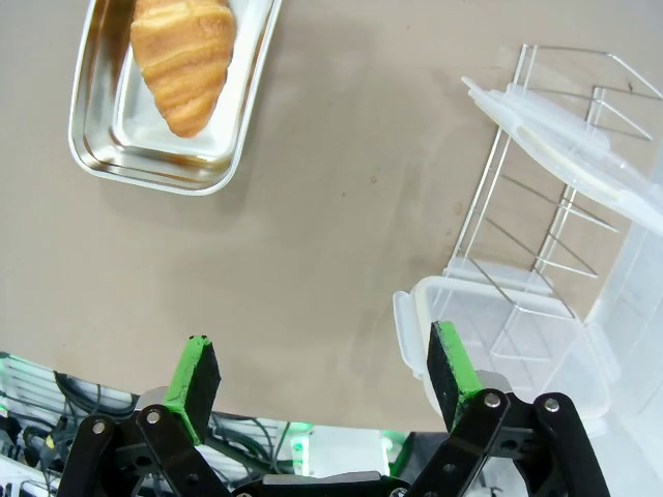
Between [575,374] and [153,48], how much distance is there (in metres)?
0.409

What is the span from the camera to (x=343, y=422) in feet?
1.372

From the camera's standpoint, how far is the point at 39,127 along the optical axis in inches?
9.72

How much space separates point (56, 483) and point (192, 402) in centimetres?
98.6

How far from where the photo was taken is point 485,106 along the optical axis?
0.630ft

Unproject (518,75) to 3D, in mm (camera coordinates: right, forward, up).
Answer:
(151, 254, 146)

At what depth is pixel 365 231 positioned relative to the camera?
1.021 ft

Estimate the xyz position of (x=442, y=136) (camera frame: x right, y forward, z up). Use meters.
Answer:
(0.088, 0.278, 0.094)

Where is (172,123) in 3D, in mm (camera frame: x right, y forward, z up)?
(-110, 234, 91)

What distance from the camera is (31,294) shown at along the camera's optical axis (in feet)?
1.050

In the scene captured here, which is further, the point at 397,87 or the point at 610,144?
the point at 610,144

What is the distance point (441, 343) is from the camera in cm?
12.0

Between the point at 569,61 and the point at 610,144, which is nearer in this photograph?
the point at 569,61

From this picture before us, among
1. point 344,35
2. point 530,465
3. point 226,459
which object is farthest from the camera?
point 226,459

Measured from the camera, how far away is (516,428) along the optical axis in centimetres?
8.5

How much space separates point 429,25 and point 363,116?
0.089 metres

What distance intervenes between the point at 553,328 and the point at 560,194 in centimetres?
12.7

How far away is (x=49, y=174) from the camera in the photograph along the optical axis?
0.876 ft

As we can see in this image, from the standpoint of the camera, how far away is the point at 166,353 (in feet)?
1.178

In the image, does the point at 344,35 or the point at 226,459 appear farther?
the point at 226,459

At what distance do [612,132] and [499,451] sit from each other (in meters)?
0.337

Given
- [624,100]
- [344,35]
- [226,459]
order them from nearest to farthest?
1. [344,35]
2. [624,100]
3. [226,459]

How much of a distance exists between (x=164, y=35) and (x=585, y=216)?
388mm
